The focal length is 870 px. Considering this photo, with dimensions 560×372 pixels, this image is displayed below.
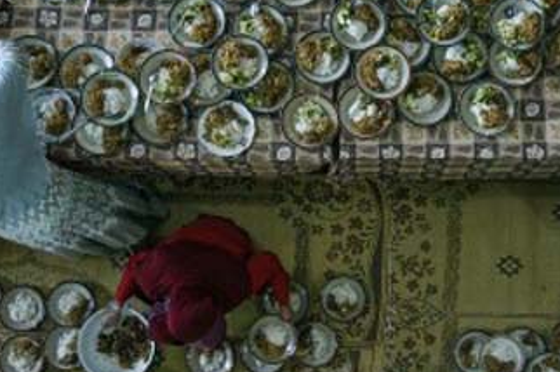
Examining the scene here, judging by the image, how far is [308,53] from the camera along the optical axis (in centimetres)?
362

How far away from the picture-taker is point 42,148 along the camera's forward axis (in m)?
3.42

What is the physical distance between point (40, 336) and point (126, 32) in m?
1.53

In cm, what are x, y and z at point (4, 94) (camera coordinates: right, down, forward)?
(-94, -31, 311)

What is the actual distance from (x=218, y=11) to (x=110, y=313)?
1.42 m

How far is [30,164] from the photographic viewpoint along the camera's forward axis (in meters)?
3.32

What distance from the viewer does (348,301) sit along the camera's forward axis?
4199 mm

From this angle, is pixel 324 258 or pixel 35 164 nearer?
pixel 35 164

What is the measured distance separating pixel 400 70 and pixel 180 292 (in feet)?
4.12

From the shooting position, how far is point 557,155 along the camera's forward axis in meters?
3.45

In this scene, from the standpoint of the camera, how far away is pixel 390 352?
4.18m

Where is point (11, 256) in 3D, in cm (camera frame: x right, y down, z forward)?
(-130, 34, 443)

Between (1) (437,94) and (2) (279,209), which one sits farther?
(2) (279,209)

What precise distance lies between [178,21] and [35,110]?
26.8 inches

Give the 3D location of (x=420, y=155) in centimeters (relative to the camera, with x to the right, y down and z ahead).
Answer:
(57, -12, 352)

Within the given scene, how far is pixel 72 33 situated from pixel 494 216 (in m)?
2.16

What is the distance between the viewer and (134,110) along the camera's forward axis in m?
3.62

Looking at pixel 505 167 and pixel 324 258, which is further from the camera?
pixel 324 258

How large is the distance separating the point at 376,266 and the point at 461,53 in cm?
123

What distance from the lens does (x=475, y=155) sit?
350 centimetres

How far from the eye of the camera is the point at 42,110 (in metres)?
3.67
